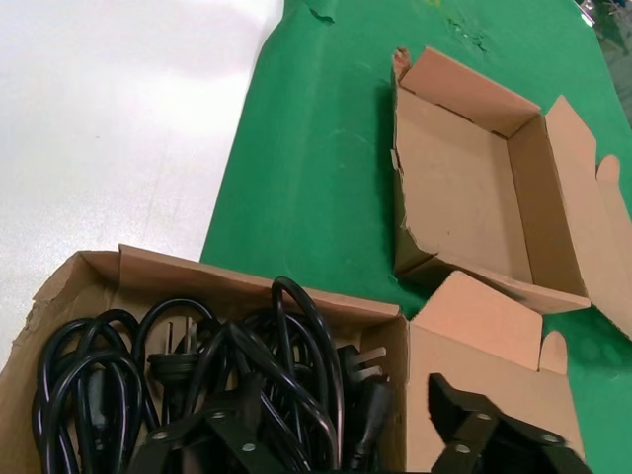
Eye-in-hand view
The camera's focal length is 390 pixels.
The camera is 26.2cm above the tabletop.
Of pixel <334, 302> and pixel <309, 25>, pixel <309, 25> is lower.
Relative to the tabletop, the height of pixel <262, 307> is 2.2cm.
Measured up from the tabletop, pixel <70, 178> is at 0.0cm.
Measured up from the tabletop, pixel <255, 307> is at 1.6cm.
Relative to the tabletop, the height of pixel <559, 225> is 3.7cm.
